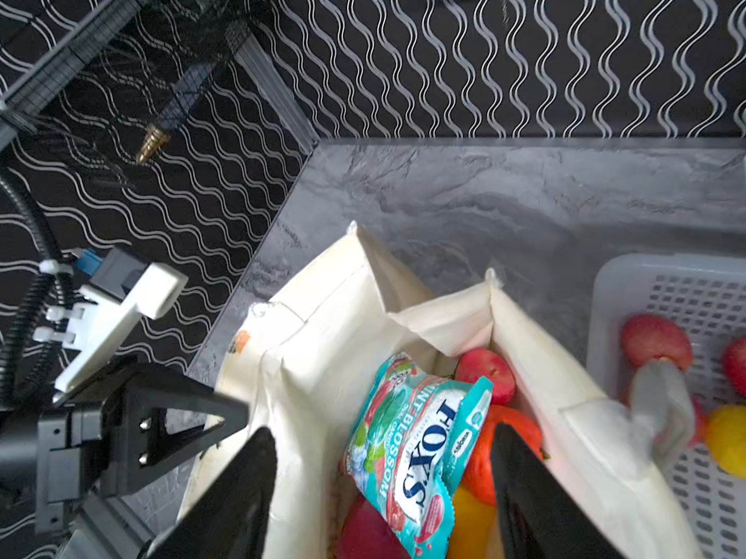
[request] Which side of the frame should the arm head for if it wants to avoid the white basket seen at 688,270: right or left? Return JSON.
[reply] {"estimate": "left"}
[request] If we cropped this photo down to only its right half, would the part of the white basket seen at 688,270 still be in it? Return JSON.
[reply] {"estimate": "yes"}
